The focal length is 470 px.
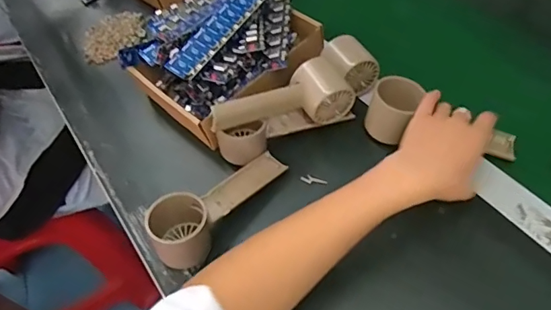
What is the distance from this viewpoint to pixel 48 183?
33.78 inches

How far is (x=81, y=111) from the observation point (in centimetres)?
64.1

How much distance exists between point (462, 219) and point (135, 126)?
47.1cm

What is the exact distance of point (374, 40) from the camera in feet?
2.433

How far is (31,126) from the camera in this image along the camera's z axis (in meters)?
0.849

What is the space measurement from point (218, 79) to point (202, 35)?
0.185ft

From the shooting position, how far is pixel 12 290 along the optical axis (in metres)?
1.357

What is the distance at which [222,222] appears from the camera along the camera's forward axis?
0.499 meters

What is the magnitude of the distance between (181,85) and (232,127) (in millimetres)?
167

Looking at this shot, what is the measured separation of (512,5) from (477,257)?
45.3cm

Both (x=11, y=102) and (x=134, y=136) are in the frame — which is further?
(x=11, y=102)

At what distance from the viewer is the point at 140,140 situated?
0.699 metres

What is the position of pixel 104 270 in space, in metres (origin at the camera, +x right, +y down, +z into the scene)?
(-0.368, 0.247, 1.044)

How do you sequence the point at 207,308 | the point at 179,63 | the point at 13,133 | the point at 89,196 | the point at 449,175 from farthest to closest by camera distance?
1. the point at 89,196
2. the point at 13,133
3. the point at 179,63
4. the point at 449,175
5. the point at 207,308

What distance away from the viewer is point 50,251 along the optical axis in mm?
1422

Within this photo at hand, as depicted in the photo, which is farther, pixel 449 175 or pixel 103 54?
pixel 103 54

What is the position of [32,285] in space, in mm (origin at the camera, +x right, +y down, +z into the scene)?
(-698, 371, 1401)

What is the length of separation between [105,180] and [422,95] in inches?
14.95

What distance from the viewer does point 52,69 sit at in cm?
71.6

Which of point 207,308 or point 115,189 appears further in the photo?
point 115,189

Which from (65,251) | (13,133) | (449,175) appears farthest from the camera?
(65,251)

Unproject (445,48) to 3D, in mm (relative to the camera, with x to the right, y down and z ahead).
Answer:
(270, -171, 722)

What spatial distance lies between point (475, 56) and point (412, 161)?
0.377m
